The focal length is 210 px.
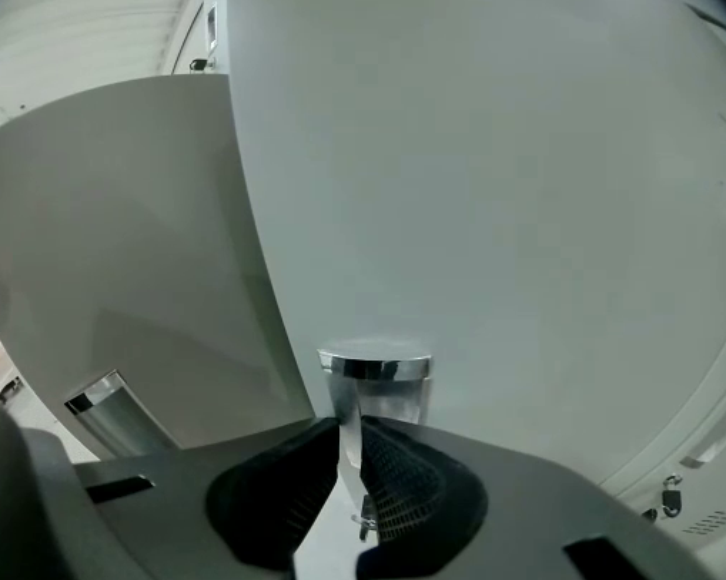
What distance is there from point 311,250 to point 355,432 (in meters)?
0.093

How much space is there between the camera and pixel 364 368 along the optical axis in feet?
0.297

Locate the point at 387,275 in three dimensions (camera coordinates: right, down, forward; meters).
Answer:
(0.009, -0.005, 0.078)

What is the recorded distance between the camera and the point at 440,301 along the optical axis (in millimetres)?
78

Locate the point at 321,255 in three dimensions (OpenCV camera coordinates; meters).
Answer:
(-0.015, -0.013, 0.080)

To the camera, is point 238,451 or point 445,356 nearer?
point 238,451

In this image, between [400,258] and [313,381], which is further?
[313,381]

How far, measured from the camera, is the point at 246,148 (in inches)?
2.74

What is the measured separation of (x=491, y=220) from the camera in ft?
0.217

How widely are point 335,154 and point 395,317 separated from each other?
0.205ft

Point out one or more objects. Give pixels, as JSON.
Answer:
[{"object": "pale grey metal locker door", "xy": [527, 191]}]

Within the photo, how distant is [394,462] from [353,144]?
0.118 metres

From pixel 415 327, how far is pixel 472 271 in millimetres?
30

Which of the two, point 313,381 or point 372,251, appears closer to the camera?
point 372,251

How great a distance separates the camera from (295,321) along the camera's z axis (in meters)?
0.091

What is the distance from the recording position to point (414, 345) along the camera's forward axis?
85 millimetres

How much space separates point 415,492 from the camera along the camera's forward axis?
2.23 inches

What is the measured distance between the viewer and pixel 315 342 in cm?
9.2
